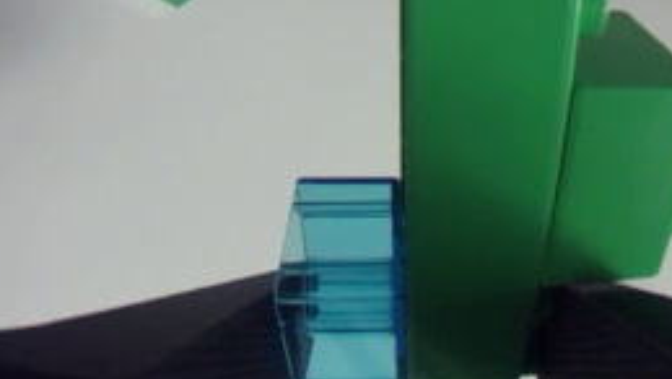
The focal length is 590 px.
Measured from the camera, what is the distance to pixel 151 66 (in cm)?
24.7

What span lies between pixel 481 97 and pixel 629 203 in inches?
1.35

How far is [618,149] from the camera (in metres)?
0.088

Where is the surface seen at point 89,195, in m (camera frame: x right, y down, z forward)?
(-0.096, 0.004, 0.215)

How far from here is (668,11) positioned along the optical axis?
0.572 meters

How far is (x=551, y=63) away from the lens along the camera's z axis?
0.264 feet

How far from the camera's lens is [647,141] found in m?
0.086

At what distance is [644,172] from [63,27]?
0.705ft

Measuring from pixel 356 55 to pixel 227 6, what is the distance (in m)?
0.101

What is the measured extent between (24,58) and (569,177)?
198mm

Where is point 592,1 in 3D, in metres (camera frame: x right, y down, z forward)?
(0.038, -0.028, 0.078)

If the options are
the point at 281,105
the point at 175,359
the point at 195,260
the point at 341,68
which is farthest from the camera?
the point at 341,68

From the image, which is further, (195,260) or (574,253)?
(195,260)

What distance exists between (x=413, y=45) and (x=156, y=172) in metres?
0.181

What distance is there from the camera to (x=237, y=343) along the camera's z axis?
93mm

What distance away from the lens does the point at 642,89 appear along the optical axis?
82 mm

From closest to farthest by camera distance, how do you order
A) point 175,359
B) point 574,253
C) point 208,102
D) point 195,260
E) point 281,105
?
point 175,359 < point 574,253 < point 195,260 < point 208,102 < point 281,105

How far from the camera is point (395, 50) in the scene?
402 mm

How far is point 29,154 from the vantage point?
0.650 feet

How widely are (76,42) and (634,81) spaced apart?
20.9 centimetres

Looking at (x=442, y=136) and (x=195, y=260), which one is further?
(x=195, y=260)

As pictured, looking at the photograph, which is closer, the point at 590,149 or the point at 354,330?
the point at 590,149

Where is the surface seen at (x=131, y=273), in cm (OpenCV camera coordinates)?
(-8.1, 3.4, 22.3)
